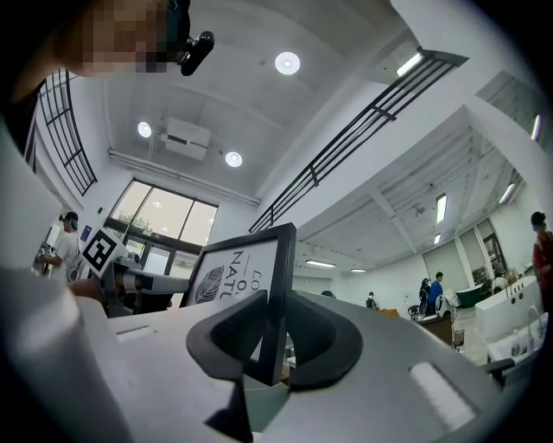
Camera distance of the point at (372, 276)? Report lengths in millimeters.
4759 mm
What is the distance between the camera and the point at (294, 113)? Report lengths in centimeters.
298.6 cm
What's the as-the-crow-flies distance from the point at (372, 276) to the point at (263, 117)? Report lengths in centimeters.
713.4 cm
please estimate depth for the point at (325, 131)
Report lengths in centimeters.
253.0 cm
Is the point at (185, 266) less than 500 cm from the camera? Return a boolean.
true
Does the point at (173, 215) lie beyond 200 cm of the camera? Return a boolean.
true
